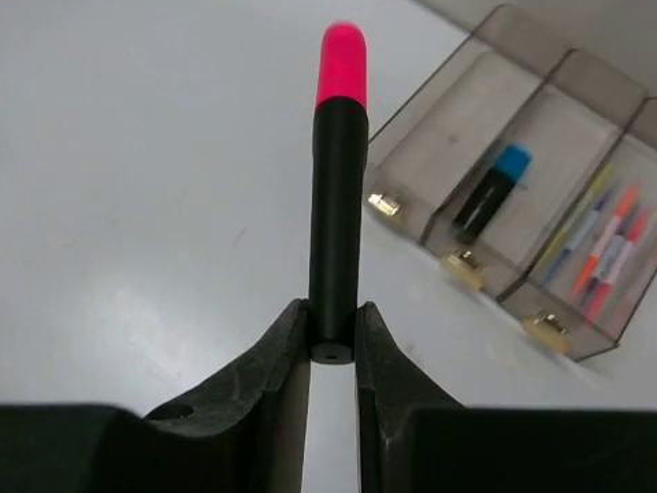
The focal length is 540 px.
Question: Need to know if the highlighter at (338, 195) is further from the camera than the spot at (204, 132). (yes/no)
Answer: No.

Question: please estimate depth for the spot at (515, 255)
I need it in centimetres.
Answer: Approximately 45.8 cm.

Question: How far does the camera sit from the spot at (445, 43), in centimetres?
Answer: Approximately 54.9 cm.

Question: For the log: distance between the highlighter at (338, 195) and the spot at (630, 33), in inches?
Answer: Approximately 16.5 in.

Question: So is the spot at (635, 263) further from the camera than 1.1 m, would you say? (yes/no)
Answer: No.

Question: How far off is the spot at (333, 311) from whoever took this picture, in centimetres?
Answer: Approximately 13.7 cm.

